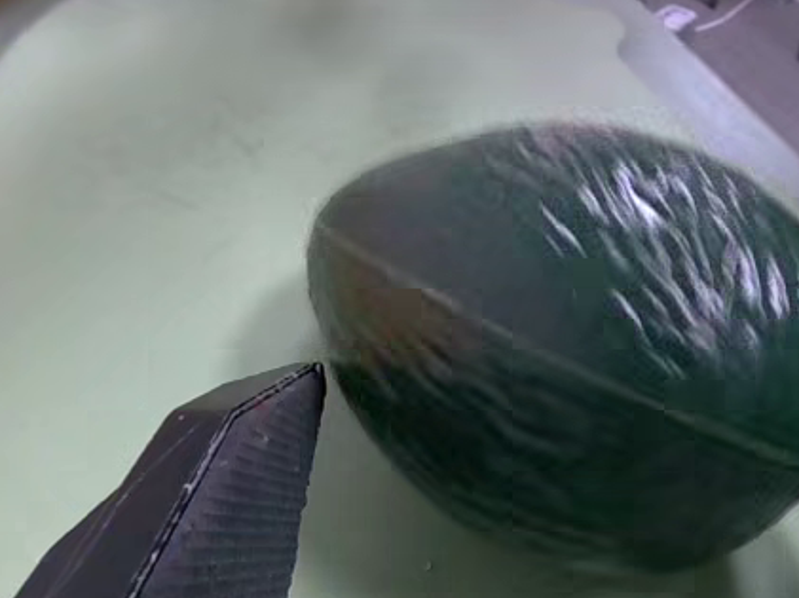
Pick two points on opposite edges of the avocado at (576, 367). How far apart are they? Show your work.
Physical span ~ 5.7 cm
Edge pixels: (576, 126), (576, 560)
Apparent span = 560 - 126 = 434 px
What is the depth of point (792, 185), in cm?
17.4
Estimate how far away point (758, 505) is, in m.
0.085
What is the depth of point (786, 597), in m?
0.106
